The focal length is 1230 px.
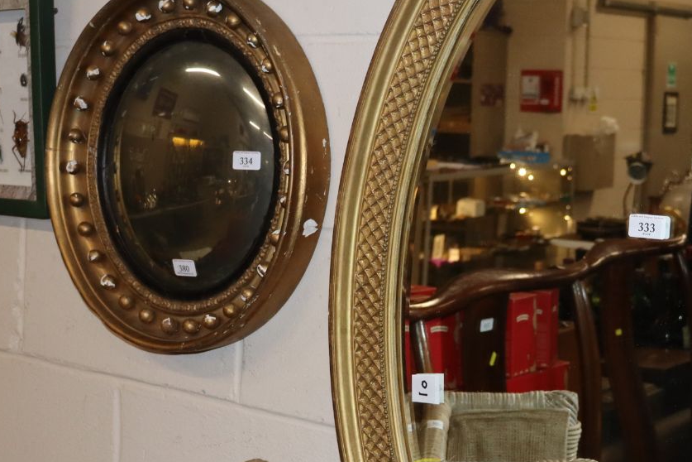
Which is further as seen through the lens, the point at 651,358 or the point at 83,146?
the point at 83,146

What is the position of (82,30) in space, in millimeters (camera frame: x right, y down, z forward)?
(-360, -276, 1795)

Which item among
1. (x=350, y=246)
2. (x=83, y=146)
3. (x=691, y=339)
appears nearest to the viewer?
(x=691, y=339)

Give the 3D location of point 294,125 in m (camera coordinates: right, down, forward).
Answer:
(-0.06, -0.12, 1.48)

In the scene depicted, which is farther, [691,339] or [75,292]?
[75,292]

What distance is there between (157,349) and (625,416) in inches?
27.3

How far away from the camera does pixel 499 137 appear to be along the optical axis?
128 cm

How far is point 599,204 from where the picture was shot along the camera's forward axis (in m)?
1.17

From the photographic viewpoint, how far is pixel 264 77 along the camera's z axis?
151 centimetres

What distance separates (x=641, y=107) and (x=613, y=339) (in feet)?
0.75

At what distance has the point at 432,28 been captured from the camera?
4.37 ft

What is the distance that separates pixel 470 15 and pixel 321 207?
0.31 m

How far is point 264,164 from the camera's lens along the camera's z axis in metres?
1.53

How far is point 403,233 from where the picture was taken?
4.47 ft

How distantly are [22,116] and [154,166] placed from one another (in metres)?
0.33

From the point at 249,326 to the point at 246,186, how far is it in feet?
0.56

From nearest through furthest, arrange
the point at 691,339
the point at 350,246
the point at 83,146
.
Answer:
the point at 691,339 < the point at 350,246 < the point at 83,146

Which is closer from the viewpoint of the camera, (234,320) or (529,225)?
(529,225)

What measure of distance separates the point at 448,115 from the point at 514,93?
0.10 meters

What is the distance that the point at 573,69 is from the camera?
1.20 meters

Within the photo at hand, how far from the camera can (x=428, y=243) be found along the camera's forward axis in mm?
1350

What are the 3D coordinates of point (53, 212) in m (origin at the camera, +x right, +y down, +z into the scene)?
(-0.39, -0.02, 1.76)

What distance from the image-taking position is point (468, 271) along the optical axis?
1314mm
